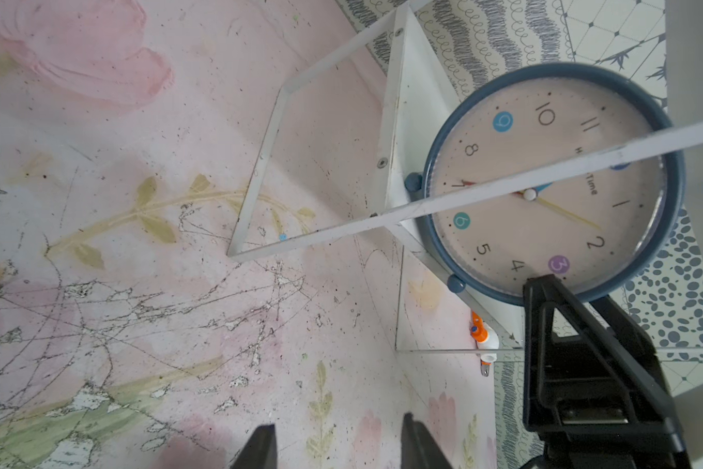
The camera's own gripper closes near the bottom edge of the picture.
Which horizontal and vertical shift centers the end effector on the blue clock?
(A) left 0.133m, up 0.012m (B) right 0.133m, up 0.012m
B
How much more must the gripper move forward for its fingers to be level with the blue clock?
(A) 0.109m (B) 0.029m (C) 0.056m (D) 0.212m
A
